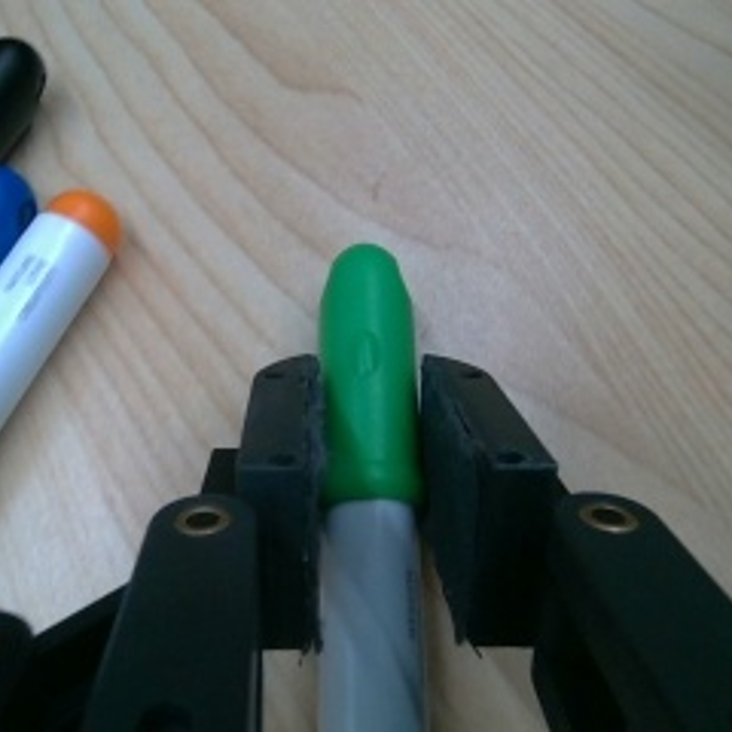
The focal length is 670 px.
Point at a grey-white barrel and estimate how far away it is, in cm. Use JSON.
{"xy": [370, 617], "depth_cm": 7.4}
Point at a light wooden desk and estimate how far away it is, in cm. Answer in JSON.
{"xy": [584, 184], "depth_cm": 14.1}
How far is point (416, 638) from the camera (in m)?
0.07
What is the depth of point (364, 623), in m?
0.07
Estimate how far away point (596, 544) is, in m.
0.06
